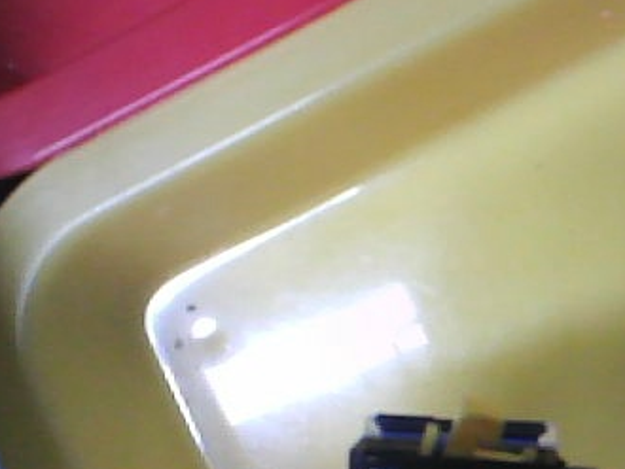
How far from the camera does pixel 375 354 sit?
198mm

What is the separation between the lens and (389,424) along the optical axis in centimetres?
12.6

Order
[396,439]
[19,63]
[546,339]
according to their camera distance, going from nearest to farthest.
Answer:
[396,439]
[546,339]
[19,63]

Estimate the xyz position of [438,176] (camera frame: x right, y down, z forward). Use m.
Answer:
(0.027, -0.012, 0.198)

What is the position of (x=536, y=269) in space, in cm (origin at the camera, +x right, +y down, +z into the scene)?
(4.7, 0.7, 19.2)

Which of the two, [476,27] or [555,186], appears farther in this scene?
[555,186]

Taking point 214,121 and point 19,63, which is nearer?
point 214,121

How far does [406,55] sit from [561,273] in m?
0.057

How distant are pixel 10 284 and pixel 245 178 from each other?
0.159 ft

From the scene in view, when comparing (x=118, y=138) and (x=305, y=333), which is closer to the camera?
(x=118, y=138)

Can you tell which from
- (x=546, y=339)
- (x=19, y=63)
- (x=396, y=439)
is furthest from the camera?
(x=19, y=63)

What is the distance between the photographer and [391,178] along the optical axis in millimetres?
200

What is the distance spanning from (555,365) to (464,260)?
0.029 meters

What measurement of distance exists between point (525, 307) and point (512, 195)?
24 mm

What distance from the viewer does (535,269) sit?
19.2cm

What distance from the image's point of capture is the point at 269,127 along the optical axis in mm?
176

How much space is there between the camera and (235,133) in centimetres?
17.7

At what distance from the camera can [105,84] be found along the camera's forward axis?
7.20 inches

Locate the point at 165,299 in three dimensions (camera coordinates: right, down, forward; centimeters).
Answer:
(-3.2, 1.4, 20.8)

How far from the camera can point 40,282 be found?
7.29 inches

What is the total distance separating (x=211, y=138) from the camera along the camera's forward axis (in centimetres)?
17.7

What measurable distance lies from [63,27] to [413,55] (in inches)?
3.42

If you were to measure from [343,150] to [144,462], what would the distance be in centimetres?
7.6
